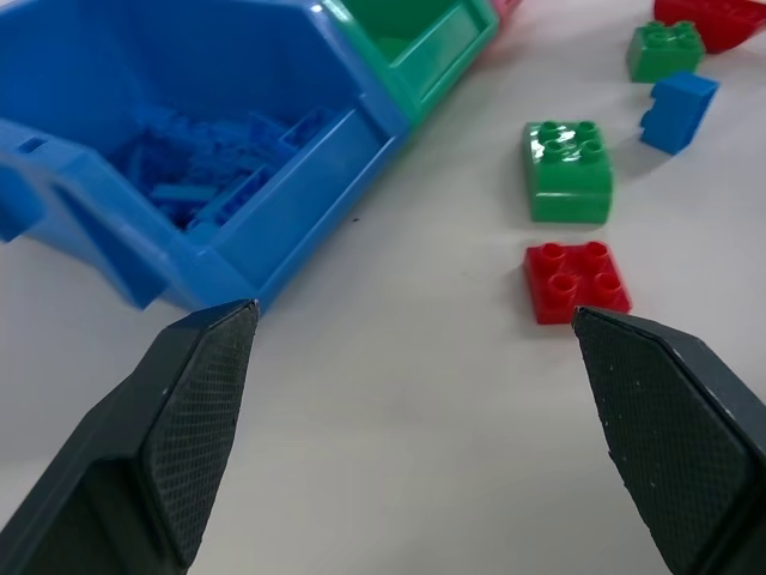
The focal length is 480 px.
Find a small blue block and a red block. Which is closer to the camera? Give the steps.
Small blue block: pixel (685, 95), depth ≈ 22.2 cm
Red block: pixel (567, 276), depth ≈ 17.3 cm
Depths: 17.3 < 22.2
Closer to the camera: red block
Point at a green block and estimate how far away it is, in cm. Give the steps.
Position in the image: (567, 164)
Edge pixels: (526, 172), (611, 172)
Span in the image = 611 − 526 = 85 px
Actual span ≈ 3.7 cm
Depth = focal length × actual span ÷ span in the image = 480 × 3.7 ÷ 85 = 20.9 cm
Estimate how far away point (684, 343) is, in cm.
7.4
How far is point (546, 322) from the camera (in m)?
0.18
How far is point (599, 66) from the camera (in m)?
0.30
